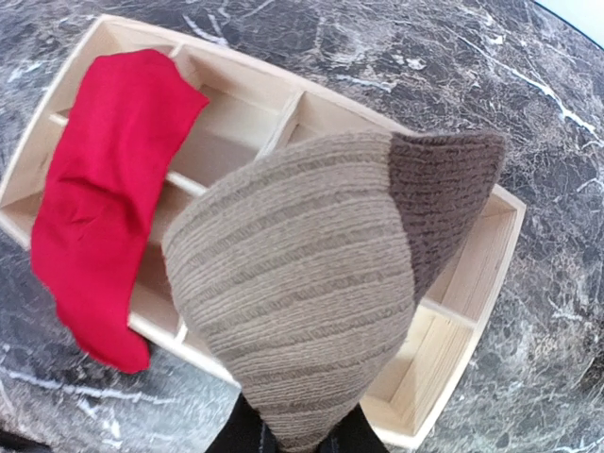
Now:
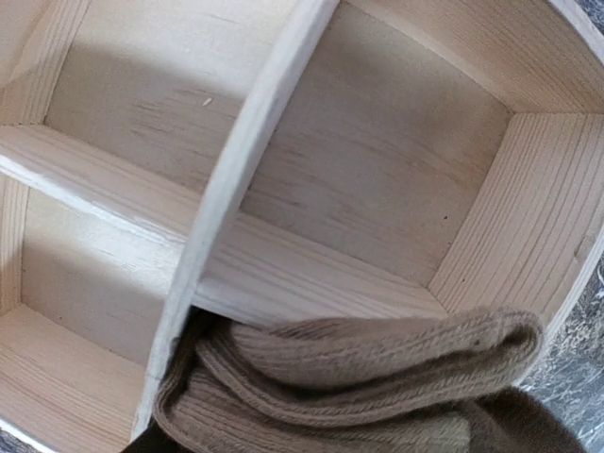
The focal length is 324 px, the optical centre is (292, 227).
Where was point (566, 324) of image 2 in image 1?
[534, 335]
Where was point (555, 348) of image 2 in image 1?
[530, 353]
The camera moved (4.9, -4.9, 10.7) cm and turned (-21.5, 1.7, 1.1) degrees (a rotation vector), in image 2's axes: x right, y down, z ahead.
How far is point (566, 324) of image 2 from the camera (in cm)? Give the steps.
In image 1: (534, 335)
Lens distortion: too large to triangulate
Depth: about 12.5 cm
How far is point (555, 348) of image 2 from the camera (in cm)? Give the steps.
In image 1: (530, 353)
Lens distortion: too large to triangulate
Depth: about 12.9 cm
